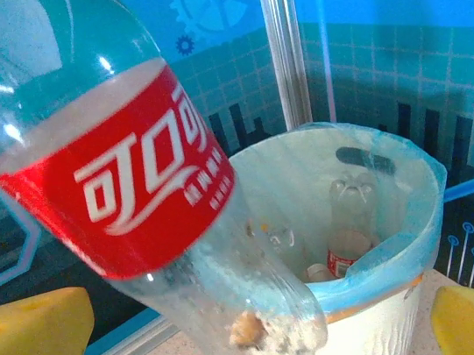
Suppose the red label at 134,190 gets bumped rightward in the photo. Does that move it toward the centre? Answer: yes
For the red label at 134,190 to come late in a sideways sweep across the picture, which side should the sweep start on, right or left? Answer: right
